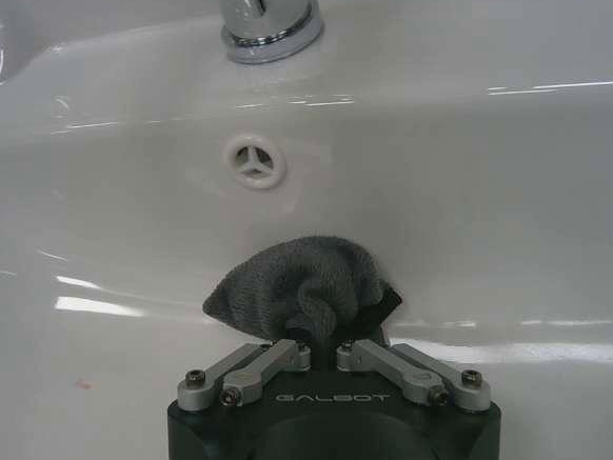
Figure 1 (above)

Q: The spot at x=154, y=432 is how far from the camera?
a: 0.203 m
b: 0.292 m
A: a
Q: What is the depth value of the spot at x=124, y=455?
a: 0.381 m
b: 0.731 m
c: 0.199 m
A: c
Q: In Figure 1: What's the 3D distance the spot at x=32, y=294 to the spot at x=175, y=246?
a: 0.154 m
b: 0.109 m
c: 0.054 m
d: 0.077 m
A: b
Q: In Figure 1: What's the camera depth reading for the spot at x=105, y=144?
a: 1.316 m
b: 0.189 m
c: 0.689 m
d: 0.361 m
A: b
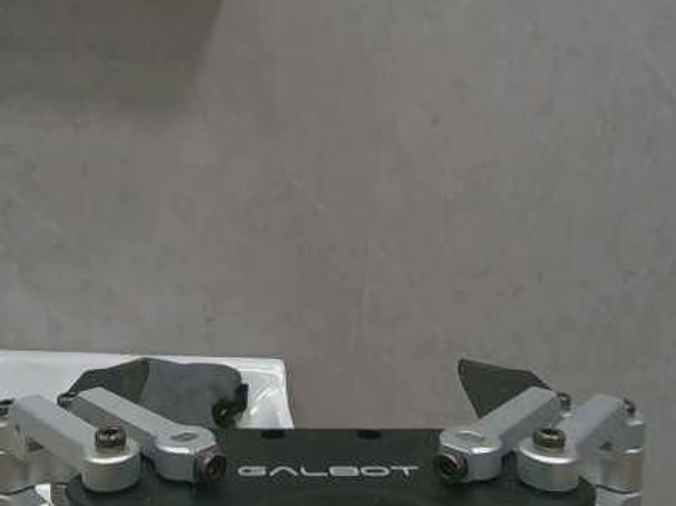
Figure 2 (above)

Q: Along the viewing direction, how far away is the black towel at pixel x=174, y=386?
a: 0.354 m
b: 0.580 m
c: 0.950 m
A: b
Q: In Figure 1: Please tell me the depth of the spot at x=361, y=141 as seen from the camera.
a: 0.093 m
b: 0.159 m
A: b
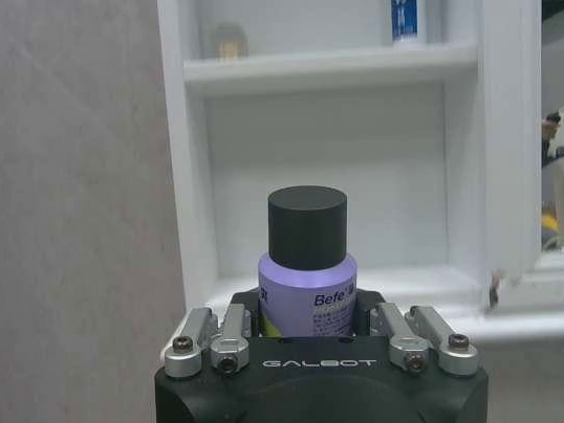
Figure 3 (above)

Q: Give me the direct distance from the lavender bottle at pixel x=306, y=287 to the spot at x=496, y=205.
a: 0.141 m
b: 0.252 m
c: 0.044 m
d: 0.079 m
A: b
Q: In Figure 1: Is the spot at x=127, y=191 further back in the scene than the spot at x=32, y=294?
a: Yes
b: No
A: b
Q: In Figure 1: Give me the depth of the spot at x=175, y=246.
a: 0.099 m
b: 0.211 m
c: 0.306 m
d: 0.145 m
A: b
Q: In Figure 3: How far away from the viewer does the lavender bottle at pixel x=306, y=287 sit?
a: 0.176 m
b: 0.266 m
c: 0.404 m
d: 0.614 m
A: a
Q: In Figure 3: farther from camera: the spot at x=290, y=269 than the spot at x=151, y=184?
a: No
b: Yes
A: a
